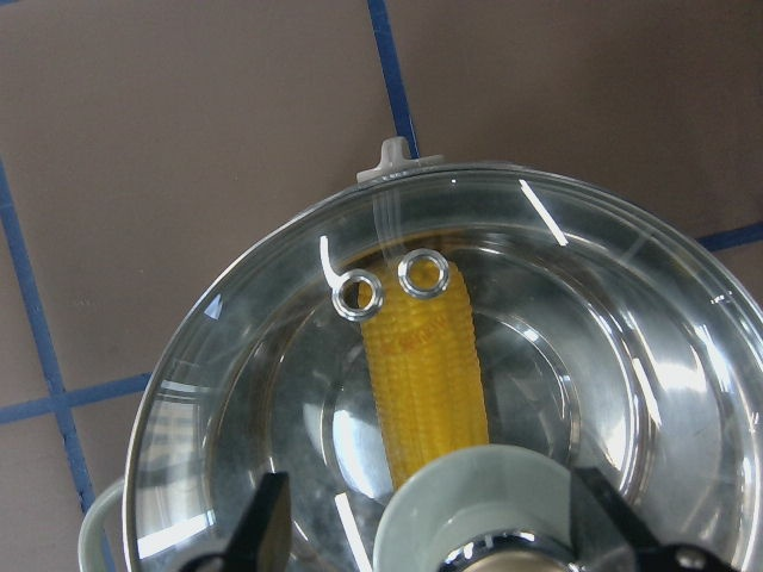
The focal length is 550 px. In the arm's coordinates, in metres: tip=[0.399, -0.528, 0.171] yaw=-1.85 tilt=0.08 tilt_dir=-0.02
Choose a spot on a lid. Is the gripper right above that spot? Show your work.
Lid: pixel (615, 340)
Where the gripper would land: (425, 484)
Offset right in the image: about 0.094 m
Offset up in the image: about 0.030 m
Image right, in the arm's axes = (cos(yaw), sin(yaw)) = (cos(-1.85), sin(-1.85)) = (-0.276, -0.961)
Image up, in the arm's axes = (-sin(yaw), cos(yaw)) = (0.961, -0.276)
Move = offset right * image right + offset up * image up = 0.094 * (-0.276, -0.961) + 0.030 * (0.961, -0.276) = (0.003, -0.099) m
Goal = tip + move = (0.399, -0.528) + (0.003, -0.099) = (0.402, -0.627) m
Length of the move = sqrt(0.003^2 + (-0.099)^2) = 0.099 m
Lined up (within 0.02 m)? 0.099 >= 0.02, so no
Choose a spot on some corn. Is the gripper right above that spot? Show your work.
Corn: pixel (417, 340)
Where the gripper would land: (425, 484)
Offset right in the image: about 0.002 m
Offset up in the image: about 0.034 m
Image right, in the arm's axes = (cos(yaw), sin(yaw)) = (cos(-1.85), sin(-1.85)) = (-0.276, -0.961)
Image up, in the arm's axes = (-sin(yaw), cos(yaw)) = (0.961, -0.276)
Move = offset right * image right + offset up * image up = 0.002 * (-0.276, -0.961) + 0.034 * (0.961, -0.276) = (0.032, -0.011) m
Goal = tip + move = (0.399, -0.528) + (0.032, -0.011) = (0.431, -0.539) m
Length of the move = sqrt(0.032^2 + (-0.011)^2) = 0.034 m
Lined up (within 0.02 m)? 0.034 >= 0.02, so no
